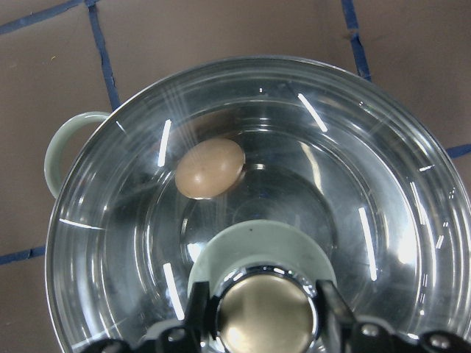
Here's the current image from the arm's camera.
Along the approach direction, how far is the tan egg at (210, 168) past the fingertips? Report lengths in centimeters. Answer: 10.4
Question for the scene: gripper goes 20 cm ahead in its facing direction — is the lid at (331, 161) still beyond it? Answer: no
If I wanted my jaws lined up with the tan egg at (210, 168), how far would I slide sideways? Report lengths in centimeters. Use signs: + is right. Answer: -3.3
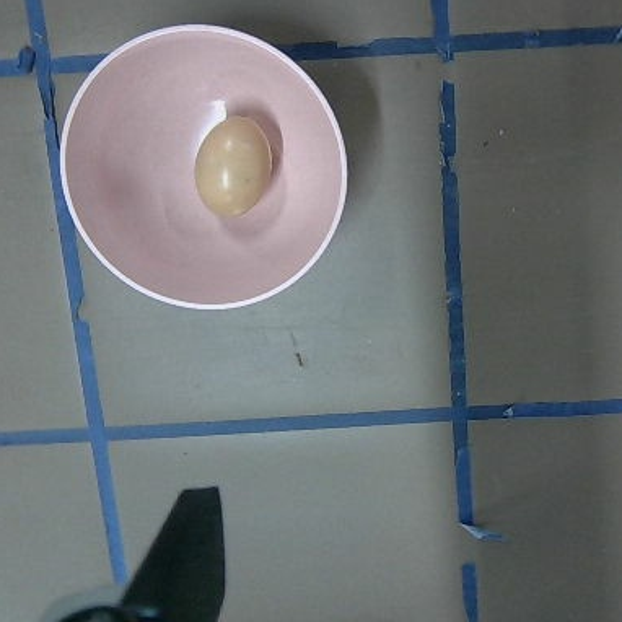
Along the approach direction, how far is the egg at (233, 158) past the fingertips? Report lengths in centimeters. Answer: 26.7
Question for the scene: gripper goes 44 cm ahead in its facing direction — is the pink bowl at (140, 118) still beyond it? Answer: no
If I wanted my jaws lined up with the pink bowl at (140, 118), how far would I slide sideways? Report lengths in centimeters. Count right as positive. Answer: -15.3
